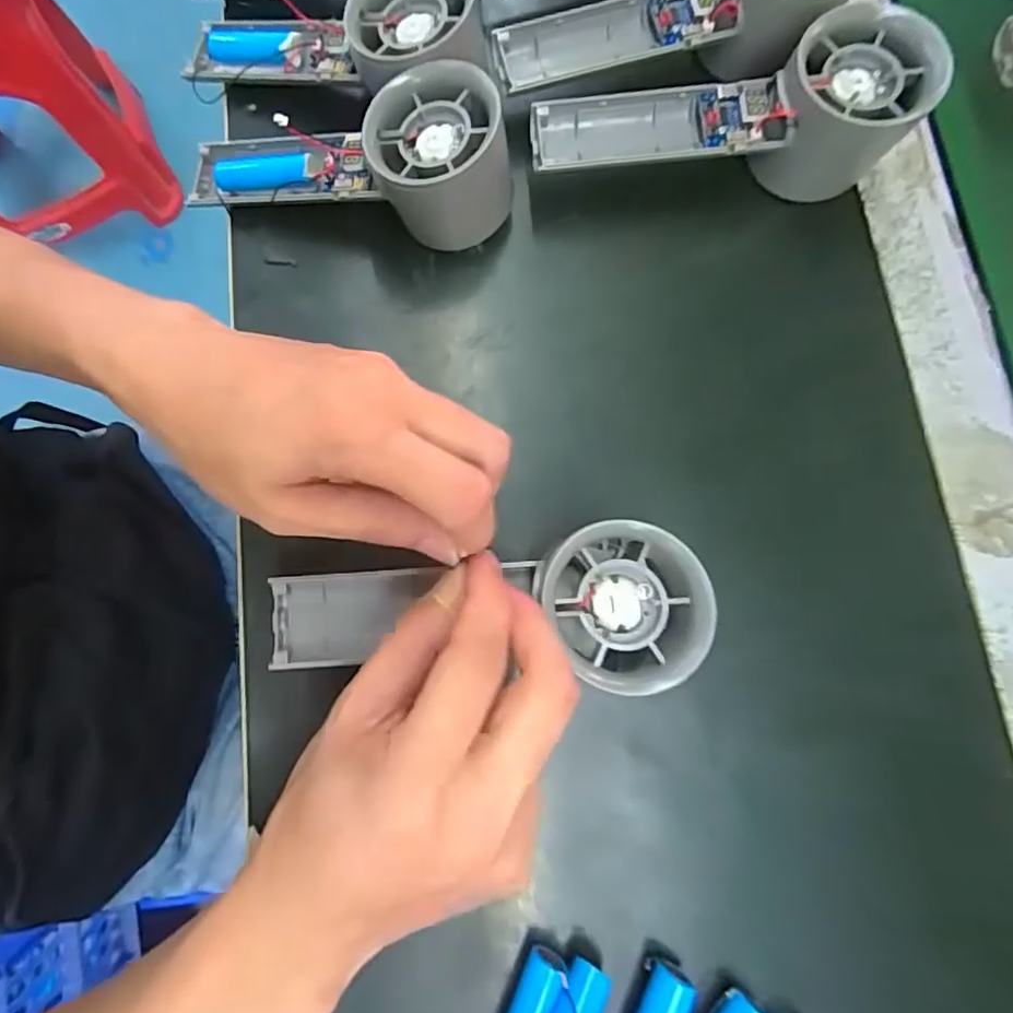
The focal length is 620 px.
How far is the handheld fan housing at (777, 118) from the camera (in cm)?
28.4
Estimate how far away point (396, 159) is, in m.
0.265
